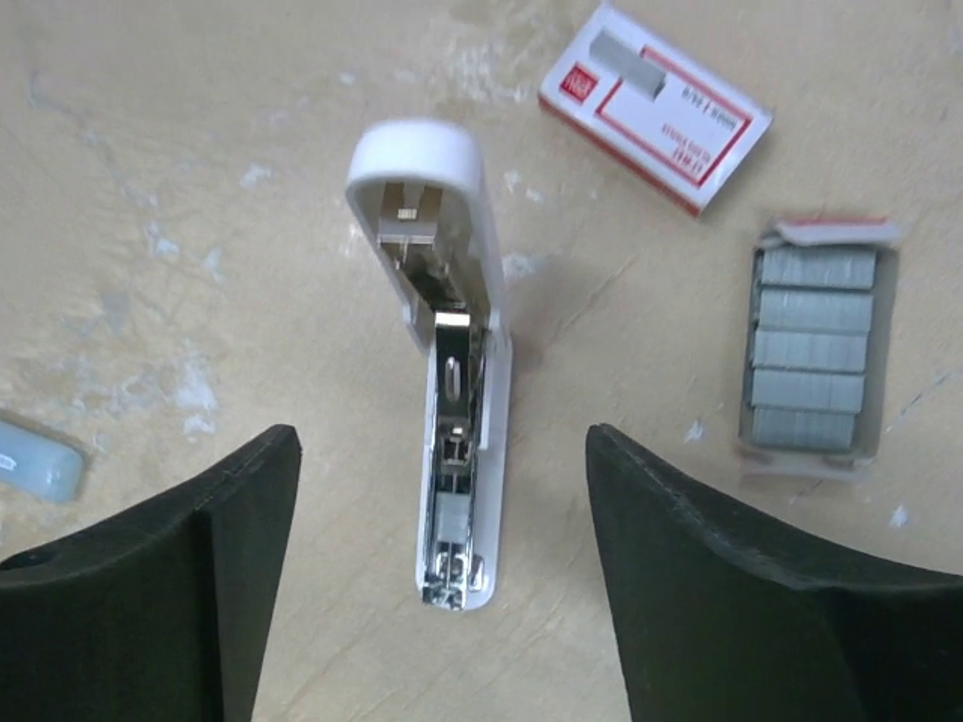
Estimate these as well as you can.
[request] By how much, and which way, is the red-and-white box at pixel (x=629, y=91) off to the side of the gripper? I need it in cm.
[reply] 6.1 cm right, roughly.
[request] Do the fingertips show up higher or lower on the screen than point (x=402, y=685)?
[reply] In the picture, the fingertips appear higher than point (x=402, y=685).
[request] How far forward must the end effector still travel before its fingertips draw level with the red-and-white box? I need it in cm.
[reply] That'd be 12.4 cm.
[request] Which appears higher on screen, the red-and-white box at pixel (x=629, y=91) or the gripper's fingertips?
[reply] In the 2D image, the red-and-white box at pixel (x=629, y=91) appears higher than the gripper's fingertips.
